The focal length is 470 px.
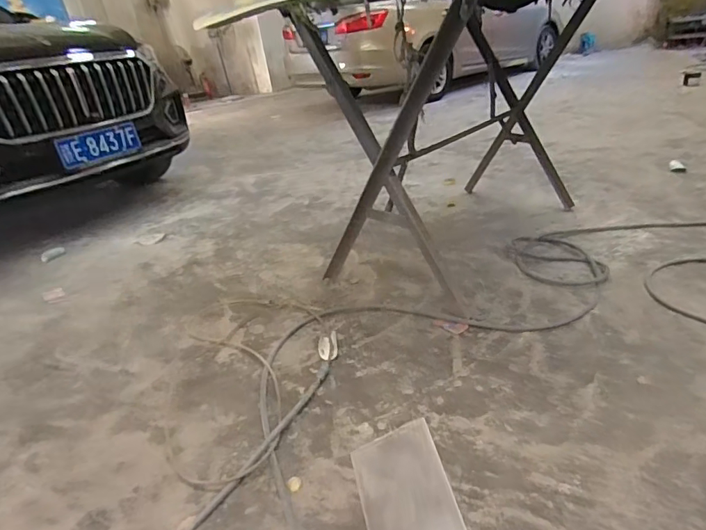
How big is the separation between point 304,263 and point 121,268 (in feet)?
2.882

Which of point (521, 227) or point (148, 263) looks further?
point (148, 263)

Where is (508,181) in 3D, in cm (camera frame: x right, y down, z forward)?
(92.5, -49.2, 268.7)

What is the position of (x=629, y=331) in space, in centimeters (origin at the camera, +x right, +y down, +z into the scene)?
(84.7, 20.3, 134.9)

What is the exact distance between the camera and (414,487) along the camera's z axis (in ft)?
1.630

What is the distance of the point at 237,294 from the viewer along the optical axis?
1865 mm

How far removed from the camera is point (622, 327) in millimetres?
1373

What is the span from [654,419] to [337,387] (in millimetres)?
809

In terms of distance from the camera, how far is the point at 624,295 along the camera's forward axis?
1499 mm

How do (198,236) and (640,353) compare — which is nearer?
(640,353)

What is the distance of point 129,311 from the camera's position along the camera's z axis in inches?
73.74

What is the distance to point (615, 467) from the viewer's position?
38.19 inches

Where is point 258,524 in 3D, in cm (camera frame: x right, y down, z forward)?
(-19.2, 54.2, 99.5)

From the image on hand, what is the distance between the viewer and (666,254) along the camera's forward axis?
1.643 metres

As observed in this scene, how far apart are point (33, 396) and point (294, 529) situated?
1013mm

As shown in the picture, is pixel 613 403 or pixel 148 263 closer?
pixel 613 403

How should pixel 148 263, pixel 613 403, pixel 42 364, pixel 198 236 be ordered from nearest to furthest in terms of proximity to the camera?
pixel 613 403
pixel 42 364
pixel 148 263
pixel 198 236

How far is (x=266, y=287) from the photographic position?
189.3 centimetres

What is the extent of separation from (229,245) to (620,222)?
70.40 inches

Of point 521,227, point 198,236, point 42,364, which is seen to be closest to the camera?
point 42,364

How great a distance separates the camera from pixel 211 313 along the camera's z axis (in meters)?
1.757

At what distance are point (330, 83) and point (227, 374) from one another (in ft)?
3.090

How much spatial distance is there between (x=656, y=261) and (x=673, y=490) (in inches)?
37.93
